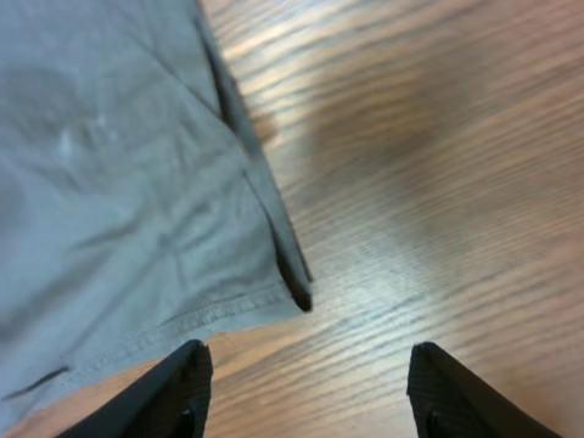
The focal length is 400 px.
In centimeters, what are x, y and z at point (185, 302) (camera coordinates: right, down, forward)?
(-6.6, 5.2, 25.1)

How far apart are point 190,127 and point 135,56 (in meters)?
0.04

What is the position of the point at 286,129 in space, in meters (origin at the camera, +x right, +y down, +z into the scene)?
(-0.002, -0.045, 0.199)

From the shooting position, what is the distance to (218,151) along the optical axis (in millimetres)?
208

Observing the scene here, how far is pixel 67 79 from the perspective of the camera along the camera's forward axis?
0.20m

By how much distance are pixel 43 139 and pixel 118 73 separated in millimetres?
60

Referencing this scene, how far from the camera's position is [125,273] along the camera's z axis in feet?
0.81

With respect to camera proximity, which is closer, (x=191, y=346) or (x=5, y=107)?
(x=191, y=346)

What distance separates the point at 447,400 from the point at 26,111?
239 mm

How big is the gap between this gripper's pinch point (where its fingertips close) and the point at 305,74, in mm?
138

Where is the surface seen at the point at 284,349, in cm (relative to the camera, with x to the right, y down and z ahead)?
(-0.5, 8.4, 25.6)

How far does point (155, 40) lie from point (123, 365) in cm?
21.4

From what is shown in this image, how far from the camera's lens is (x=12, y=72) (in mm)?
206

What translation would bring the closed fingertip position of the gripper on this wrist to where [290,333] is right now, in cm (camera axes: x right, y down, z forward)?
(-0.5, 3.8, 15.5)

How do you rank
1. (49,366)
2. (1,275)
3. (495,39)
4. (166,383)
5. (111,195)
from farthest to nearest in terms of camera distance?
(49,366), (1,275), (111,195), (495,39), (166,383)

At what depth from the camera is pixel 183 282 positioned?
0.803ft

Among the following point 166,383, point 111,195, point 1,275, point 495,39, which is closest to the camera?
point 166,383

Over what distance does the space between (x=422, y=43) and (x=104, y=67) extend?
0.506 ft

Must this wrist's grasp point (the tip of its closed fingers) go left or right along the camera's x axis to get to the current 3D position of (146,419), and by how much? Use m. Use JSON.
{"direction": "left", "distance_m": 0.027}

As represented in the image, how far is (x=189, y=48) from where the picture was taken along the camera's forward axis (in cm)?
18.9

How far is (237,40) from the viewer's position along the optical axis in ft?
0.61

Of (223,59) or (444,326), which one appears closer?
(223,59)

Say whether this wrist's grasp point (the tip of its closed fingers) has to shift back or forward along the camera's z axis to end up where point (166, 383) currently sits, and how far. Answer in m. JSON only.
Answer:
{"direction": "back", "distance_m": 0.024}

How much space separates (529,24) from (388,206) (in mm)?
103

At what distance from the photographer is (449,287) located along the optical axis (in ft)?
0.73

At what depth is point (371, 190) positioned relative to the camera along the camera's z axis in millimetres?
205

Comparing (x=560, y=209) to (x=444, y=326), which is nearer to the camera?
(x=560, y=209)
